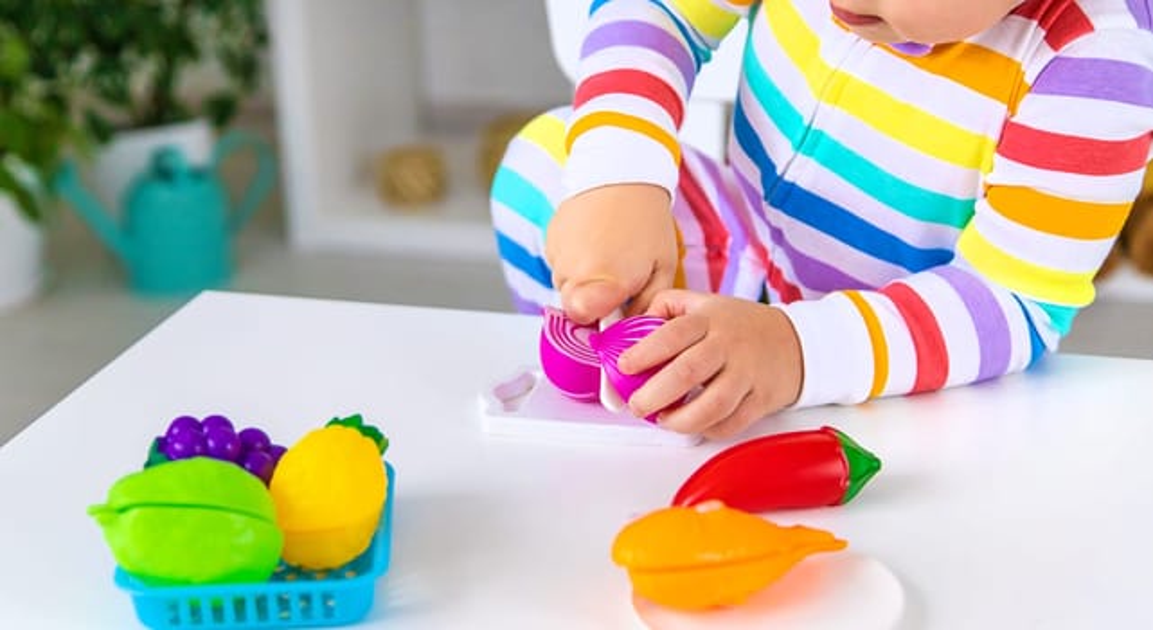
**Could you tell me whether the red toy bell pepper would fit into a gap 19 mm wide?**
no

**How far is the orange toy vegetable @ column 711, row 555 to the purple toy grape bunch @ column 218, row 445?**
234 mm

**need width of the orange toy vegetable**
45 mm

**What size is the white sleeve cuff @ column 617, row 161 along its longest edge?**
63 mm

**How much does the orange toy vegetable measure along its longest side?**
100 mm

